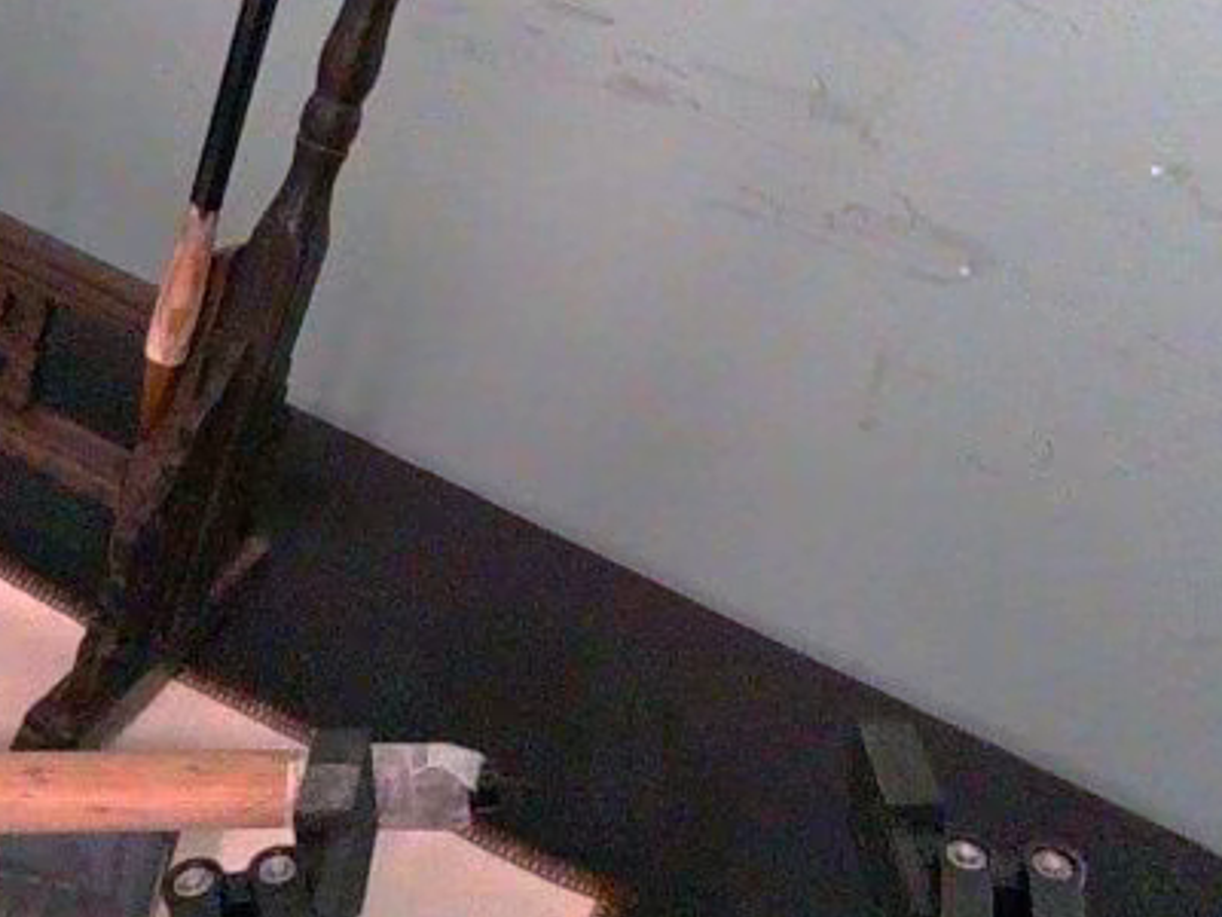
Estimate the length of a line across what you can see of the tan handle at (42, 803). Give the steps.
Physical size: about 1.3 cm
Endpoints: (42, 752), (43, 832)
Apparent size = sqrt((43 - 42)^2 + (832 - 752)^2) = 80 px
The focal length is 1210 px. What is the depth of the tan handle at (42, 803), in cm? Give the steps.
Depth = focal length * physical size / apparent size = 1210 * 1.3 / 80 = 19.7 cm
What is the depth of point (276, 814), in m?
0.204
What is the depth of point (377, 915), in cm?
28.1
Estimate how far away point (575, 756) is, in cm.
35.5
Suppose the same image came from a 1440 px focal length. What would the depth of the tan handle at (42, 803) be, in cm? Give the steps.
Depth = focal length * physical size / apparent size = 1440 * 1.3 / 80 = 23.4 cm
